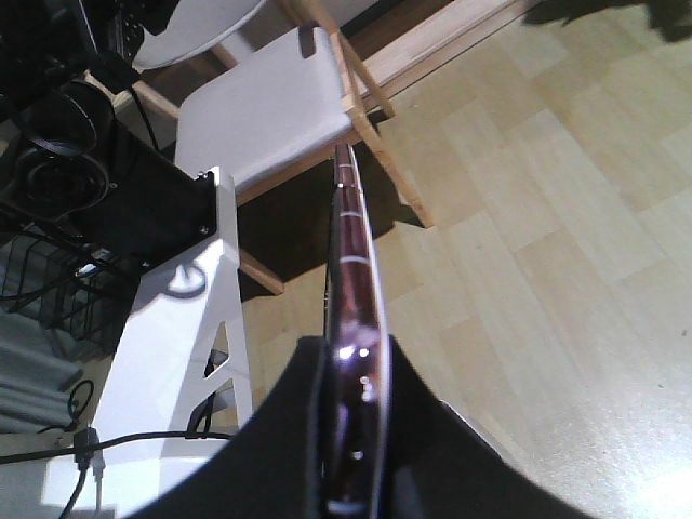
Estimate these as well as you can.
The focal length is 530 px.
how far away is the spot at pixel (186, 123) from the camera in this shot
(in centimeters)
Roughly 135.1cm.
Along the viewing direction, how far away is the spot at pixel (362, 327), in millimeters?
That's 98mm.
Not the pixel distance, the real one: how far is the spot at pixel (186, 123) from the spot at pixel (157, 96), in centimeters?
Just about 14.8cm.
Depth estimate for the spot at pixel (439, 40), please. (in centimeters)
I'd say 159.3cm.
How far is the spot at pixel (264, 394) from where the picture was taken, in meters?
1.373m or so.
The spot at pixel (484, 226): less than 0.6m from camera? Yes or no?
No.
